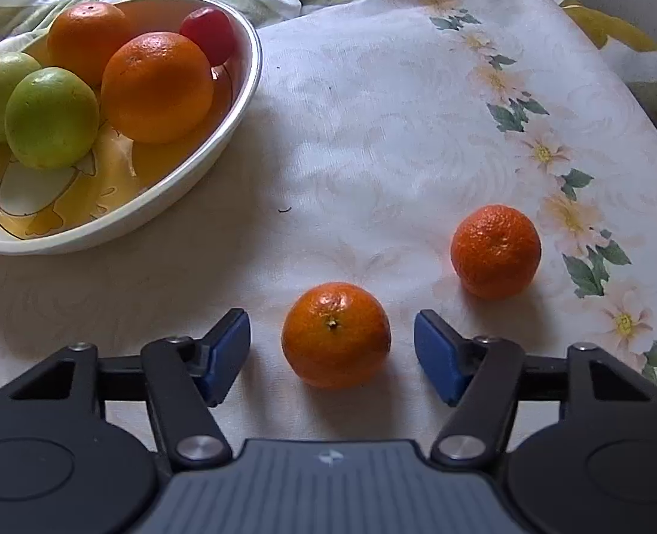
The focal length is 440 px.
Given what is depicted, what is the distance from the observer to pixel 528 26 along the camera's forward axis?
25.5 centimetres

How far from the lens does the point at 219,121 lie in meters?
0.208

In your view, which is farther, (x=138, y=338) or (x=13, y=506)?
(x=138, y=338)

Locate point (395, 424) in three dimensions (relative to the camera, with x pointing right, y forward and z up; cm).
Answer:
(2.4, 15.2, -5.7)

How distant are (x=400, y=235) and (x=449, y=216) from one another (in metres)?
0.025

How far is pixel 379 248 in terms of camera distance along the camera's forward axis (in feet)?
0.609

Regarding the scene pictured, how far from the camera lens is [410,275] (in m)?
0.180

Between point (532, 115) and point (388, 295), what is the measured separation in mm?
137

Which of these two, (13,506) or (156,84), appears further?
(156,84)

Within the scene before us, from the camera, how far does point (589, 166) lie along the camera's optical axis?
0.201m

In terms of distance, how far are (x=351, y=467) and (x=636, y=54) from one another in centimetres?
54.5

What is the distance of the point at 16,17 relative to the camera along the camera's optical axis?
60.1cm

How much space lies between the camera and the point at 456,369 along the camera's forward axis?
0.317 ft

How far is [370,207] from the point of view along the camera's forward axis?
195 mm

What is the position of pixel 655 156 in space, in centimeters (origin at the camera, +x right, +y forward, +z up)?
(18.1, 19.2, 5.4)

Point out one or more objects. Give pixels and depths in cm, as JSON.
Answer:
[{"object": "tablecloth", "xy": [383, 131], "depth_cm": 21.7}, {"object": "bowl", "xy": [97, 227], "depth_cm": 15.3}]

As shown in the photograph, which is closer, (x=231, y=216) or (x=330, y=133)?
(x=231, y=216)

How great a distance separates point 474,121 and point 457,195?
52 mm
